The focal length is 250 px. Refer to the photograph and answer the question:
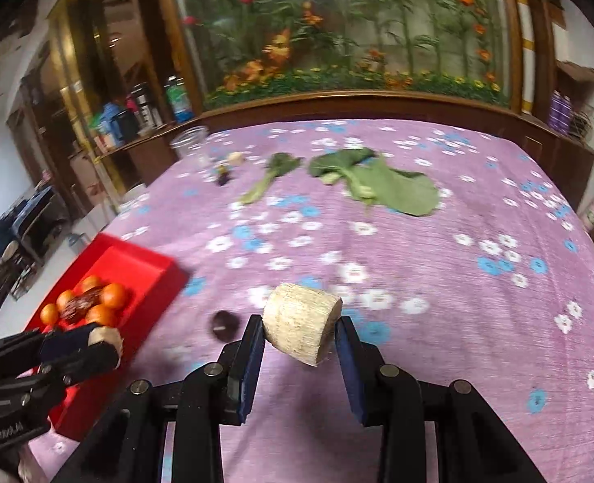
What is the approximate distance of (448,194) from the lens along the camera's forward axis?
11.57 inches

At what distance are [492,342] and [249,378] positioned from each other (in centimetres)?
19.1

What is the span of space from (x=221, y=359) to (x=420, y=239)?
0.23m

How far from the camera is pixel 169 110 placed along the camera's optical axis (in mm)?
1310

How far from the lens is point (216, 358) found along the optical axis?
0.596ft

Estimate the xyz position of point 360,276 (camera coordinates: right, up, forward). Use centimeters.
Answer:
(5.8, -3.1, 22.1)

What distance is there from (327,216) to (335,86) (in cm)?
111.5

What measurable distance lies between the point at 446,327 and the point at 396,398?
0.14 m

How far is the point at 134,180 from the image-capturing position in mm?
1865

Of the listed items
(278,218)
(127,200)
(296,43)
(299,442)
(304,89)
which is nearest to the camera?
(299,442)

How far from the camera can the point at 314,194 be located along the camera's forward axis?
337mm

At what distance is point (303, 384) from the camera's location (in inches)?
6.19

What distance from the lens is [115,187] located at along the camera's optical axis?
5.750ft

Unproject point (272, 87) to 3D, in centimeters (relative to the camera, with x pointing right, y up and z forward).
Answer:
(-13.3, 83.5, 116.1)

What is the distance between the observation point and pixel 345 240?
259 mm

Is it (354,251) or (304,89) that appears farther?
(304,89)

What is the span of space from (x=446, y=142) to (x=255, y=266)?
0.47 m

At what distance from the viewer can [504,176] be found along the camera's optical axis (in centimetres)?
31.6

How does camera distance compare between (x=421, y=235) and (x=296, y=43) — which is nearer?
(x=421, y=235)

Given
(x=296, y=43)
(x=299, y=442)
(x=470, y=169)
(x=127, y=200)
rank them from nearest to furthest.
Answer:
1. (x=299, y=442)
2. (x=470, y=169)
3. (x=296, y=43)
4. (x=127, y=200)

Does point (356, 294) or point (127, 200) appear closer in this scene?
point (356, 294)

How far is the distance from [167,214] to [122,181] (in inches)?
77.71

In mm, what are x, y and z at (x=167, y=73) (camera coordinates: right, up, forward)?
(-836, 1106, 1192)
